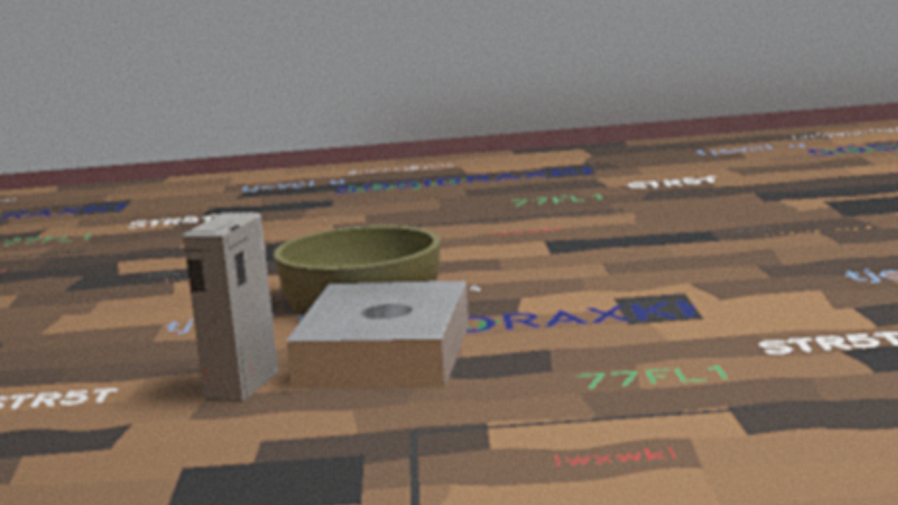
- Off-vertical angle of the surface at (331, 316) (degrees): 90
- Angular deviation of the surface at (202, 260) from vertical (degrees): 0
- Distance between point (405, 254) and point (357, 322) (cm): 13.3
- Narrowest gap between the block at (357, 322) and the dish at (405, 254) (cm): 0.8
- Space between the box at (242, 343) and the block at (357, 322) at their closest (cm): 1.0
